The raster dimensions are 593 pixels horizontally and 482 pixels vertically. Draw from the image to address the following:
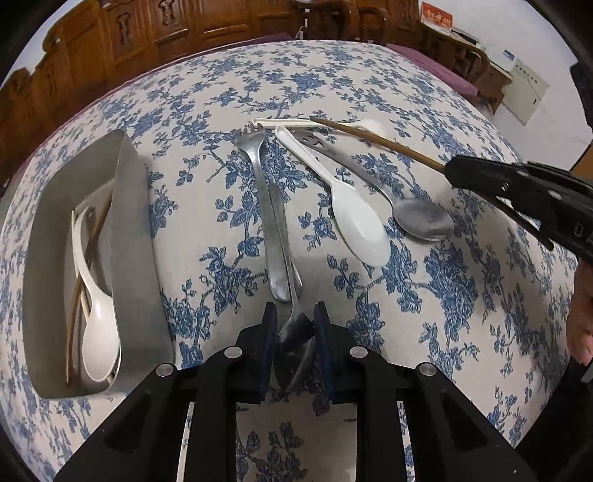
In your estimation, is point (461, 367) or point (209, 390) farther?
point (461, 367)

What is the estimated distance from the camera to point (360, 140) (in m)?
0.20

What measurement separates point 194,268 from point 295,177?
10.4 cm

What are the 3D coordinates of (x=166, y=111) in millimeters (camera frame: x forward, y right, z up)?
(228, -176, 190)

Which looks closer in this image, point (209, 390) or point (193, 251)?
point (209, 390)

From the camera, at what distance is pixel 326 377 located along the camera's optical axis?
0.07 m

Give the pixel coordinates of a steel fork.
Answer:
[262, 192]

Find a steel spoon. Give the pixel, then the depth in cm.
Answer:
(285, 241), 15.2 cm

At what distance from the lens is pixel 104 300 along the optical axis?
0.364 feet

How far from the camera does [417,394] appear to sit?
0.190 feet

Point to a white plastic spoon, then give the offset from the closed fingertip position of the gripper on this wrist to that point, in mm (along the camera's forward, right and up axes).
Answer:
(348,211), offset (15, 35, 62)

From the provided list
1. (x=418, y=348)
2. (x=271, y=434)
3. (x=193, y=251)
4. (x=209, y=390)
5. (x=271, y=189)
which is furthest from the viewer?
(x=271, y=189)

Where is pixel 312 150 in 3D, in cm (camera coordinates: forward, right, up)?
(19.0, 1.5, 9.2)

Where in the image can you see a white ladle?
(98, 307)

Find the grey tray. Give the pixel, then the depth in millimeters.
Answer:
(137, 237), 125 millimeters

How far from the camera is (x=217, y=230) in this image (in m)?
0.15

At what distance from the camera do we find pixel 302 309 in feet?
0.44

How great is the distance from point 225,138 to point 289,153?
0.07 meters

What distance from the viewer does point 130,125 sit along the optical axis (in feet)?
0.73

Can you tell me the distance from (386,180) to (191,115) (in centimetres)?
23.4

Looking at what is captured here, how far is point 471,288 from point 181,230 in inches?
9.03

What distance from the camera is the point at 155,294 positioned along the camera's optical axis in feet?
0.41
